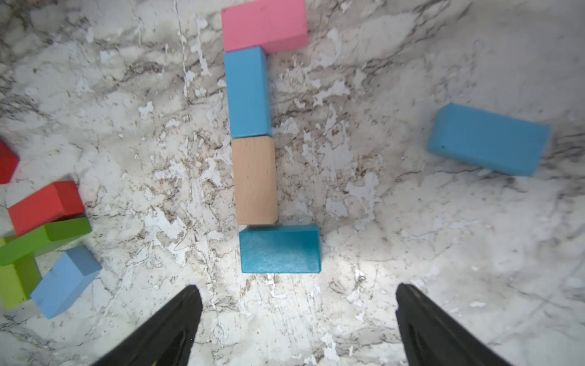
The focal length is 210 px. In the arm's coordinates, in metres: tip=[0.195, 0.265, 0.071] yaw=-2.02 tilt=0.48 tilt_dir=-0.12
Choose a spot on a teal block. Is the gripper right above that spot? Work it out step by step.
Teal block: at (280, 249)
Where the gripper would land: (306, 258)
Error right in the image ≈ -0.019 m
Error up in the image ≈ 0.005 m
Image right, in the arm's axes = (cos(yaw), sin(yaw)) = (cos(-2.02), sin(-2.02)) = (-0.434, -0.901)
Image up, in the arm's axes = (-sin(yaw), cos(yaw)) = (0.901, -0.434)
Move = error right · image right + error up · image up = -0.019 · (-0.434, -0.901) + 0.005 · (0.901, -0.434) = (0.013, 0.015) m
Target = tip + move = (0.195, 0.265) + (0.013, 0.015) = (0.208, 0.280) m
Length of the move = √(0.013² + 0.015²) = 0.01985 m
Lined up (within 0.02 m)? 0.01985 < 0.02, so yes
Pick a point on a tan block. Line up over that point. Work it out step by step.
Tan block: at (255, 180)
Where the gripper would land: (306, 258)
Error right in the image ≈ -0.037 m
Error up in the image ≈ 0.051 m
Image right, in the arm's axes = (cos(yaw), sin(yaw)) = (cos(-2.02), sin(-2.02)) = (-0.434, -0.901)
Image up, in the arm's axes = (-sin(yaw), cos(yaw)) = (0.901, -0.434)
Move = error right · image right + error up · image up = -0.037 · (-0.434, -0.901) + 0.051 · (0.901, -0.434) = (0.062, 0.011) m
Target = tip + move = (0.195, 0.265) + (0.062, 0.011) = (0.257, 0.276) m
Length of the move = √(0.062² + 0.011²) = 0.063 m
Lined up before the move (within 0.02 m)? 0.063 ≥ 0.02, so no
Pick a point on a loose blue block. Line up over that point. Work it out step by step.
Loose blue block: at (489, 139)
Where the gripper would land: (306, 258)
Error right in the image ≈ 0.112 m
Error up in the image ≈ 0.075 m
Image right, in the arm's axes = (cos(yaw), sin(yaw)) = (cos(-2.02), sin(-2.02)) = (-0.434, -0.901)
Image up, in the arm's axes = (-sin(yaw), cos(yaw)) = (0.901, -0.434)
Move = error right · image right + error up · image up = 0.112 · (-0.434, -0.901) + 0.075 · (0.901, -0.434) = (0.019, -0.133) m
Target = tip + move = (0.195, 0.265) + (0.019, -0.133) = (0.214, 0.132) m
Length of the move = √(0.019² + (-0.133)²) = 0.134 m
Lined up before the move (within 0.02 m)? 0.134 ≥ 0.02, so no
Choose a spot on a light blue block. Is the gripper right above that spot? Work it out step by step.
Light blue block: at (248, 93)
Where the gripper would land: (306, 258)
Error right in the image ≈ -0.043 m
Error up in the image ≈ 0.109 m
Image right, in the arm's axes = (cos(yaw), sin(yaw)) = (cos(-2.02), sin(-2.02)) = (-0.434, -0.901)
Image up, in the arm's axes = (-sin(yaw), cos(yaw)) = (0.901, -0.434)
Move = error right · image right + error up · image up = -0.043 · (-0.434, -0.901) + 0.109 · (0.901, -0.434) = (0.117, -0.009) m
Target = tip + move = (0.195, 0.265) + (0.117, -0.009) = (0.312, 0.256) m
Length of the move = √(0.117² + (-0.009)²) = 0.117 m
Lined up (within 0.02 m)? 0.117 ≥ 0.02, so no
